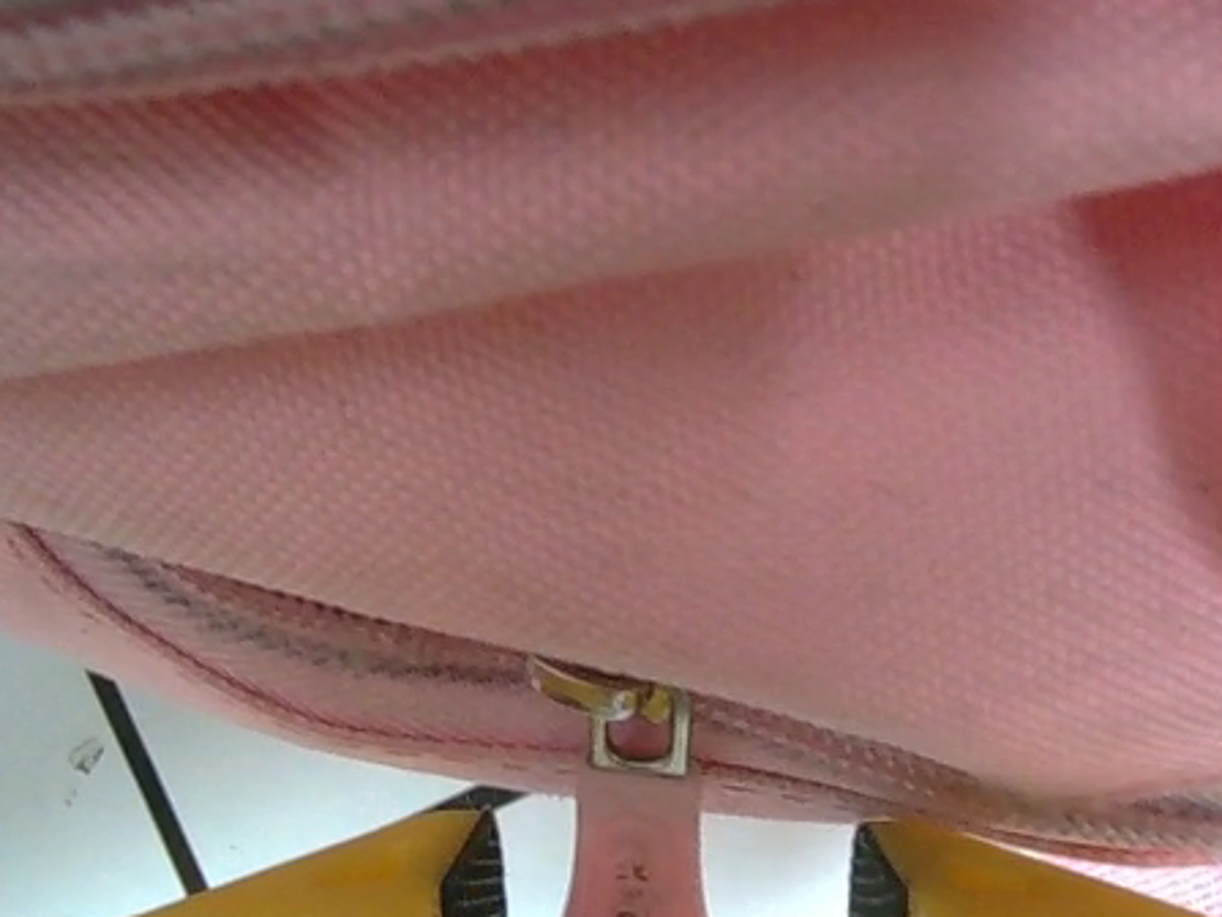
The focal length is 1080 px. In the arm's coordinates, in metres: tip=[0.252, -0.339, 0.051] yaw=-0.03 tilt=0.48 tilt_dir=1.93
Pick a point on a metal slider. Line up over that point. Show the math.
Metal slider: pixel (639, 727)
Spot straight below the gripper: (673, 871)
Error right in the picture ≈ -0.001 m
Error up in the picture ≈ 0.015 m
Picture right, in the arm's axes = (cos(yaw), sin(yaw)) = (cos(-0.03), sin(-0.03)) = (1.000, -0.030)
Picture up, in the arm's axes = (-sin(yaw), cos(yaw)) = (0.030, 1.000)
Move = error right · picture right + error up · picture up = -0.001 · (1.000, -0.030) + 0.015 · (0.030, 1.000) = (-0.001, 0.015) m
New position = tip + move = (0.252, -0.339) + (-0.001, 0.015) = (0.251, -0.324) m
Distance to move = √((-0.001)² + 0.015²) = 0.015 m
Lined up to begin with (within 0.02 m)? 0.015 < 0.02, so yes
